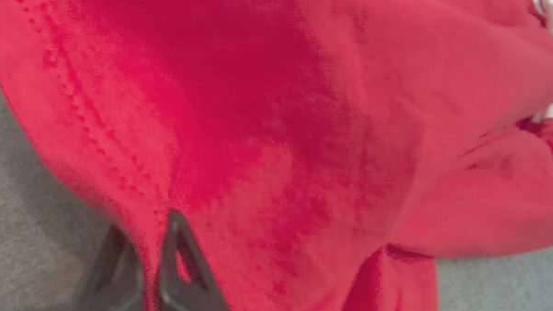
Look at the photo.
How far off is the spot at (446, 286) from whoever took this picture (cm)? No need to be exact. Digits only. Answer: 20
The spot at (515, 272) — depth (cm)? No need to be exact. Digits only. Answer: 23
Depth of the spot at (438, 231) from the viewer (cm)? No need to be exact. Digits only. Answer: 18
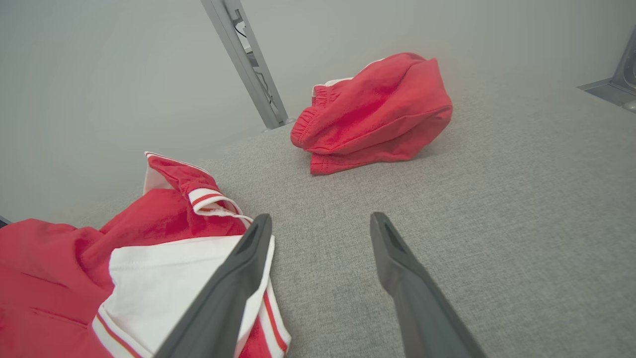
How far off is the spot at (197, 143) from whoever took this picture (cm)? No need to be exact. Digits only. Answer: 67
The spot at (96, 277) — depth (cm)? No need to be exact. Digits only. Answer: 19
Depth of the spot at (418, 71) from the viewer (cm)? No need to be exact. Digits only. Answer: 21
